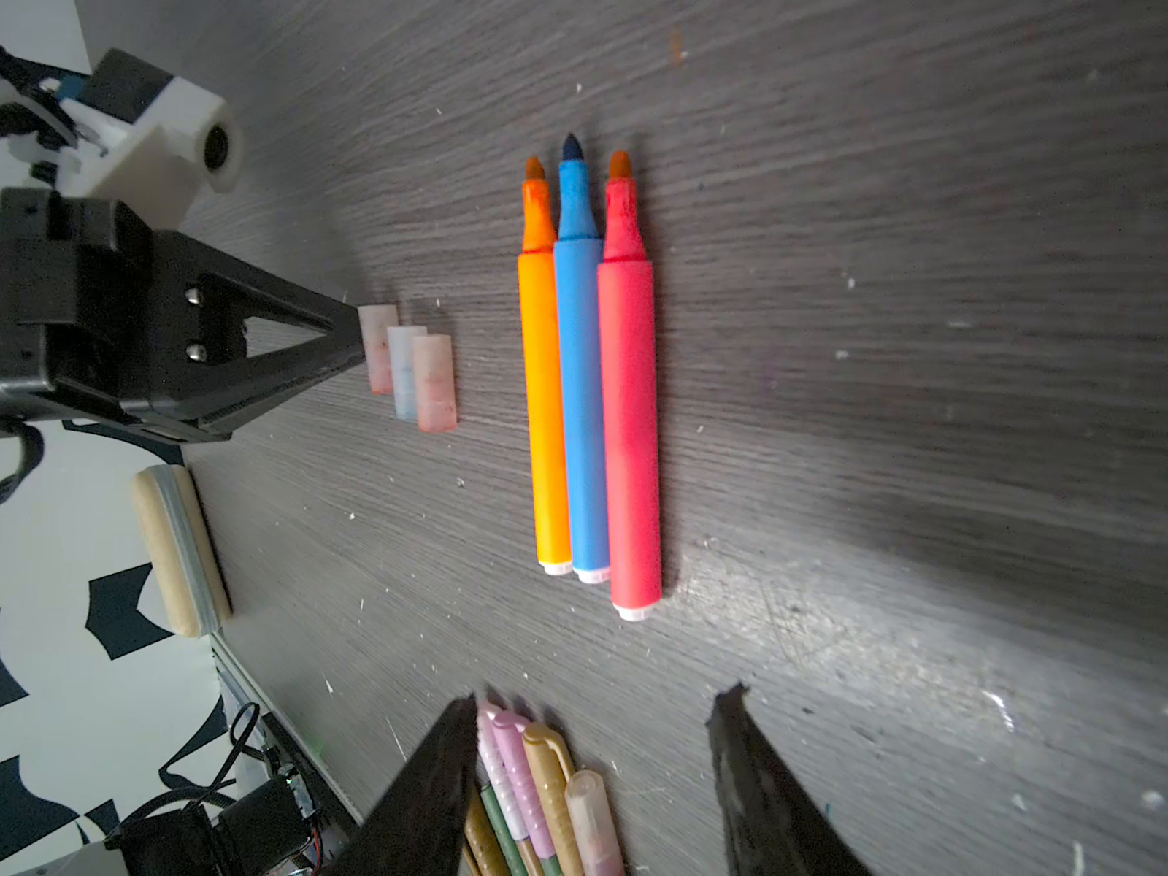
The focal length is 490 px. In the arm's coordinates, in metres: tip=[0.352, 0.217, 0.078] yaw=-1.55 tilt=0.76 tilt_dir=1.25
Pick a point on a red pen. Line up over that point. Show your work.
Red pen: at (624, 271)
Where the gripper would land: (738, 591)
Offset right in the picture ≈ -0.029 m
Offset up in the picture ≈ 0.082 m
Picture right, in the arm's axes = (cos(yaw), sin(yaw)) = (cos(-1.55), sin(-1.55)) = (0.021, -1.000)
Picture up, in the arm's axes = (-sin(yaw), cos(yaw)) = (1.000, 0.021)
Move = offset right × picture right + offset up × picture up = -0.029 × (0.021, -1.000) + 0.082 × (1.000, 0.021) = (0.081, 0.031) m
Goal = tip + move = (0.352, 0.217) + (0.081, 0.031) = (0.433, 0.248) m
Distance to move = √(0.081² + 0.031²) = 0.087 m
Lined up already (within 0.02 m)? 0.087 ≥ 0.02, so no
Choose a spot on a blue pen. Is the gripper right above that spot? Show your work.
Blue pen: at (580, 244)
Where the gripper would land: (738, 591)
Offset right in the picture ≈ -0.044 m
Offset up in the picture ≈ 0.089 m
Picture right, in the arm's axes = (cos(yaw), sin(yaw)) = (cos(-1.55), sin(-1.55)) = (0.021, -1.000)
Picture up, in the arm's axes = (-sin(yaw), cos(yaw)) = (1.000, 0.021)
Move = offset right × picture right + offset up × picture up = -0.044 × (0.021, -1.000) + 0.089 × (1.000, 0.021) = (0.088, 0.046) m
Goal = tip + move = (0.352, 0.217) + (0.088, 0.046) = (0.440, 0.263) m
Distance to move = √(0.088² + 0.046²) = 0.099 m
Lined up (within 0.02 m)? 0.099 ≥ 0.02, so no
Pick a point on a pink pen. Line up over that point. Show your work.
Pink pen: at (507, 722)
Where the gripper would land: (738, 591)
Offset right in the picture ≈ -0.094 m
Offset up in the picture ≈ -0.088 m
Picture right, in the arm's axes = (cos(yaw), sin(yaw)) = (cos(-1.55), sin(-1.55)) = (0.021, -1.000)
Picture up, in the arm's axes = (-sin(yaw), cos(yaw)) = (1.000, 0.021)
Move = offset right × picture right + offset up × picture up = -0.094 × (0.021, -1.000) + (-0.088) × (1.000, 0.021) = (-0.090, 0.092) m
Goal = tip + move = (0.352, 0.217) + (-0.090, 0.092) = (0.262, 0.309) m
Distance to move = √((-0.090)² + 0.092²) = 0.129 m
Lined up already (within 0.02 m)? 0.129 ≥ 0.02, so no
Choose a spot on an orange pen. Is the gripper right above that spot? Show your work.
Orange pen: at (536, 260)
Where the gripper would land: (738, 591)
Offset right in the picture ≈ -0.060 m
Offset up in the picture ≈ 0.086 m
Picture right, in the arm's axes = (cos(yaw), sin(yaw)) = (cos(-1.55), sin(-1.55)) = (0.021, -1.000)
Picture up, in the arm's axes = (-sin(yaw), cos(yaw)) = (1.000, 0.021)
Move = offset right × picture right + offset up × picture up = -0.060 × (0.021, -1.000) + 0.086 × (1.000, 0.021) = (0.085, 0.062) m
Goal = tip + move = (0.352, 0.217) + (0.085, 0.062) = (0.437, 0.279) m
Distance to move = √(0.085² + 0.062²) = 0.105 m
Lined up (within 0.02 m)? 0.105 ≥ 0.02, so no
